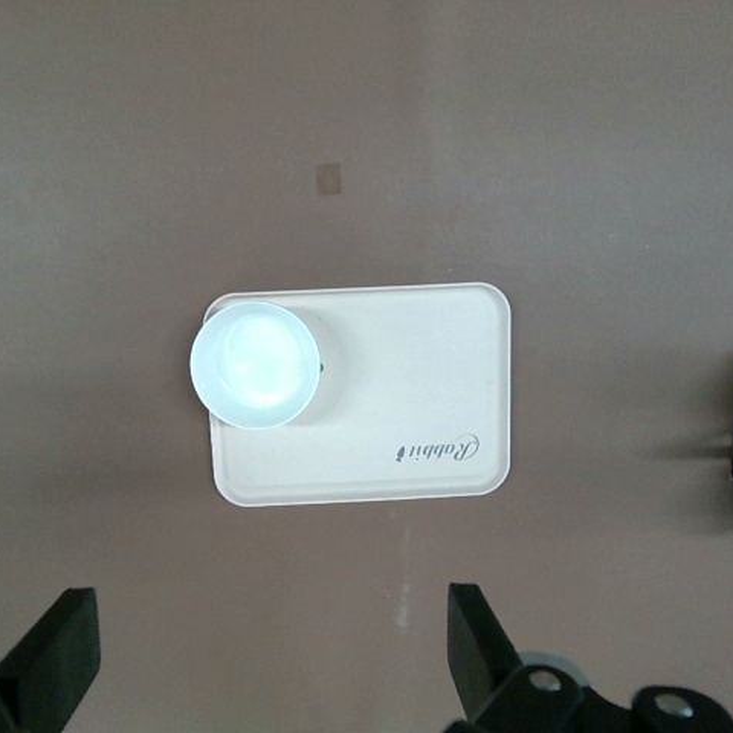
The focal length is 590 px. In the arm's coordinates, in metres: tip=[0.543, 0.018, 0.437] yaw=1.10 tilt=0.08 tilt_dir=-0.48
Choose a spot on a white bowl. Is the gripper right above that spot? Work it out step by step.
White bowl: at (255, 365)
Spot straight below the gripper: (302, 366)
Offset right in the picture ≈ -0.046 m
Offset up in the picture ≈ 0.000 m
Picture right, in the arm's axes = (cos(yaw), sin(yaw)) = (cos(1.10), sin(1.10)) = (0.454, 0.891)
Picture up, in the arm's axes = (-sin(yaw), cos(yaw)) = (-0.891, 0.454)
Move = offset right * picture right + offset up * picture up = -0.046 * (0.454, 0.891) + 0.000 * (-0.891, 0.454) = (-0.021, -0.041) m
Goal = tip + move = (0.543, 0.018) + (-0.021, -0.041) = (0.522, -0.023) m
Length of the move = sqrt((-0.021)^2 + (-0.041)^2) = 0.046 m
Lined up (within 0.02 m)? 0.046 >= 0.02, so no
